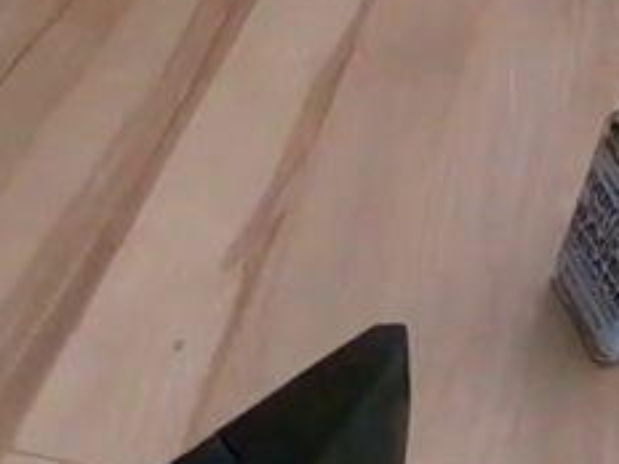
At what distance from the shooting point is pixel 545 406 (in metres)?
0.266

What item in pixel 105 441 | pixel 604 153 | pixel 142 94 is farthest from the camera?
pixel 142 94

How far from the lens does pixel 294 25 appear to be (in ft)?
1.228

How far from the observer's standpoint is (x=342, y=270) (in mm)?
299

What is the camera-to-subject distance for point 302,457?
73 millimetres

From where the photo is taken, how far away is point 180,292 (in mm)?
296

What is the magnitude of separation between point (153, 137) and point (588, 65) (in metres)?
0.181

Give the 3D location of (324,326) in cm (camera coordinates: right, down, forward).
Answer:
(0.6, 3.1, 28.7)

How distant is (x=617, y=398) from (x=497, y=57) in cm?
16.3

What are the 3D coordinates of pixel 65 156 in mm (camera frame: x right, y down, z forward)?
(-83, -27, 332)

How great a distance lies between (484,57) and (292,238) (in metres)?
0.124

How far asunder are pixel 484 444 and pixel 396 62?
170 mm

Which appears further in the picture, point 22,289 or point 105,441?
point 22,289

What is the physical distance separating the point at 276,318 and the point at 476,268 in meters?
0.070

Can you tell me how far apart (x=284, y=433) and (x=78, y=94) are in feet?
0.963

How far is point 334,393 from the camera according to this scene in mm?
85

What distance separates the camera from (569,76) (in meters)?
0.356

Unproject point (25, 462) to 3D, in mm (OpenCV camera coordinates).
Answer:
(-76, 64, 264)

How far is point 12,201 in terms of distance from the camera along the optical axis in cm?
32.0

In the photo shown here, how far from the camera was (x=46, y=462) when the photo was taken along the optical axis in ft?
0.864

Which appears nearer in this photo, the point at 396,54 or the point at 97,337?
the point at 97,337

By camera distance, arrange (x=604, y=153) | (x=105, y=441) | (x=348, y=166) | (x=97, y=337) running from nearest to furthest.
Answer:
(x=604, y=153), (x=105, y=441), (x=97, y=337), (x=348, y=166)
